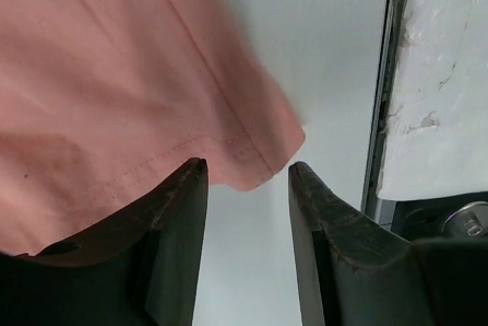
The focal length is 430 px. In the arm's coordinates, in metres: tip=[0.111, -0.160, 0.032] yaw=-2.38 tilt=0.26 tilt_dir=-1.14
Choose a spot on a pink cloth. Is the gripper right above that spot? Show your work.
Pink cloth: at (83, 63)
Spot straight below the gripper: (245, 131)
Error right in the picture: about -0.052 m
Error up in the picture: about 0.034 m
Picture right, in the arm's axes = (cos(yaw), sin(yaw)) = (cos(-2.38), sin(-2.38)) = (-0.724, -0.690)
Picture up, in the arm's axes = (-sin(yaw), cos(yaw)) = (0.690, -0.724)
Move = error right * picture right + error up * picture up = -0.052 * (-0.724, -0.690) + 0.034 * (0.690, -0.724) = (0.061, 0.011) m
Goal = tip + move = (0.111, -0.160) + (0.061, 0.011) = (0.172, -0.149) m
Distance to move = sqrt(0.061^2 + 0.011^2) = 0.062 m
Lined up (within 0.02 m)? 0.062 >= 0.02, so no
